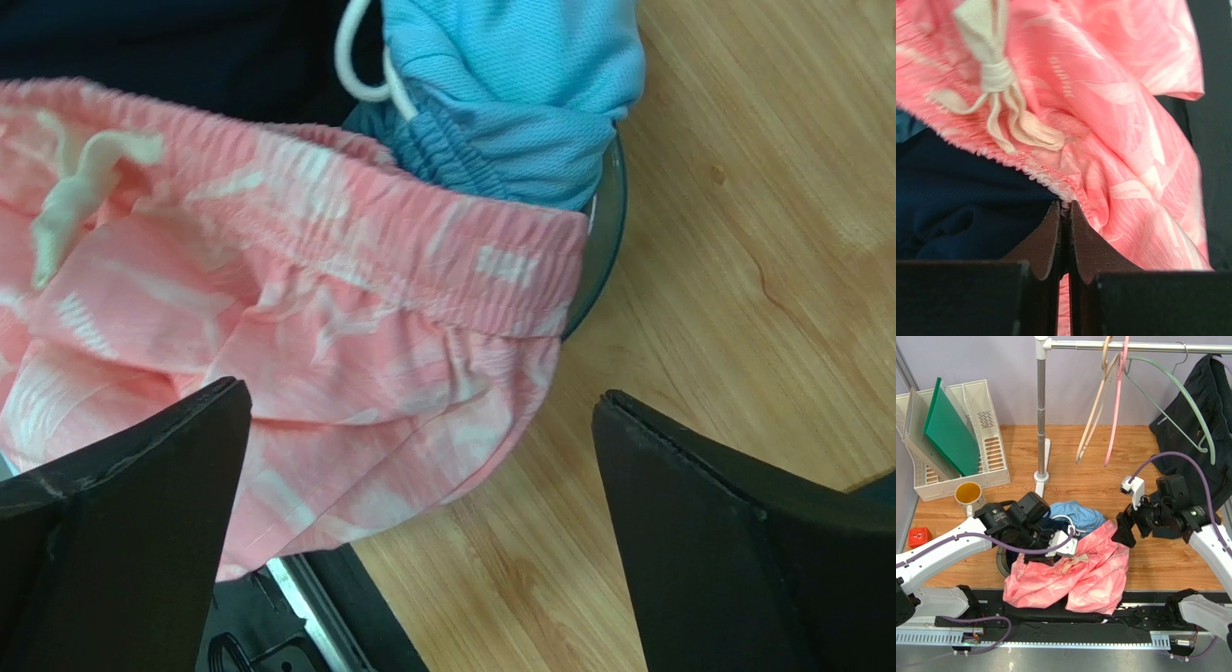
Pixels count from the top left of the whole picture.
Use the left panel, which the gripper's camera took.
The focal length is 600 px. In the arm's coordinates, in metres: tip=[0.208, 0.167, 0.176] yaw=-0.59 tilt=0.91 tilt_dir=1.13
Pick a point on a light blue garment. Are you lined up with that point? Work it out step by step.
Light blue garment: at (521, 84)
Going straight down, the gripper lands at: (448, 388)
Offset right in the image ≈ 0.024 m
Offset up in the image ≈ 0.103 m
Image right, in the arm's axes = (cos(yaw), sin(yaw)) = (cos(-0.59), sin(-0.59)) = (0.831, -0.556)
Image up, in the arm's axes = (-sin(yaw), cos(yaw)) = (0.556, 0.831)
Move = offset right × image right + offset up × image up = 0.024 × (0.831, -0.556) + 0.103 × (0.556, 0.831) = (0.077, 0.072) m
New position = tip + move = (0.208, 0.167) + (0.077, 0.072) = (0.285, 0.239) m
Length of the move = √(0.077² + 0.072²) = 0.105 m
Lined up (within 0.02 m)? 0.105 ≥ 0.02, so no
